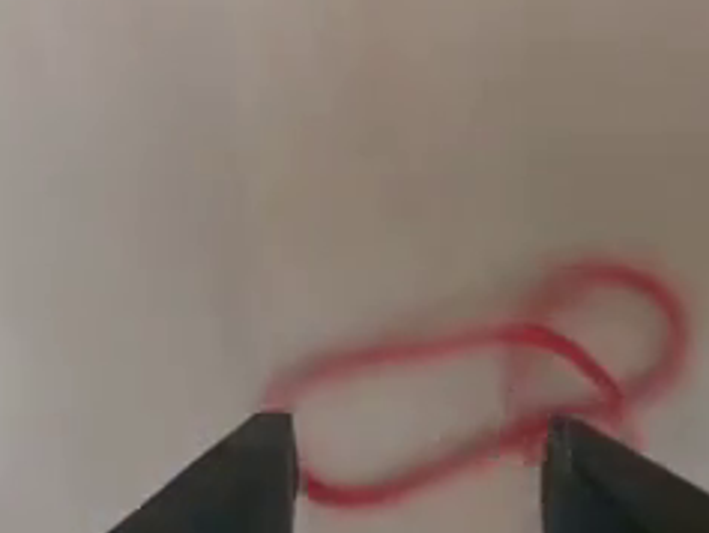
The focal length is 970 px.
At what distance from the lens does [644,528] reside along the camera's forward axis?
79 millimetres

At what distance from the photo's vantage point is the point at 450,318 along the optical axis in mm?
138

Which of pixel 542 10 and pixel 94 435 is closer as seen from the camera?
pixel 542 10

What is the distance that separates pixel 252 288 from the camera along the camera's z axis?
146 mm

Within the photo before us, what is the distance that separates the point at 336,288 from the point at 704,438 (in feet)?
0.180

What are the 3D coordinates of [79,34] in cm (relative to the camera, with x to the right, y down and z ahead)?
(-4.1, -3.4, 14.3)

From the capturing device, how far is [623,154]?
125mm

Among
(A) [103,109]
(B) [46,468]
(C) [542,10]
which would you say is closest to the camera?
(C) [542,10]

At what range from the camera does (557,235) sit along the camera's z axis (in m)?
0.130

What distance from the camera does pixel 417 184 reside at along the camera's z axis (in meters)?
0.134

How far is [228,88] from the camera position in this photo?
5.45 inches

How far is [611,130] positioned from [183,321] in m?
0.070

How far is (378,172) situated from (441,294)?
0.019 meters

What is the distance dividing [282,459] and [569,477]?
28 millimetres

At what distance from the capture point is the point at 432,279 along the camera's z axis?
137 mm

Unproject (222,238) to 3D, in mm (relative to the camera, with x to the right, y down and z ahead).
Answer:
(-20, -4, 145)

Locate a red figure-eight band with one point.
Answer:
(483, 387)

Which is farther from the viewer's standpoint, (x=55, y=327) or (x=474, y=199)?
(x=55, y=327)
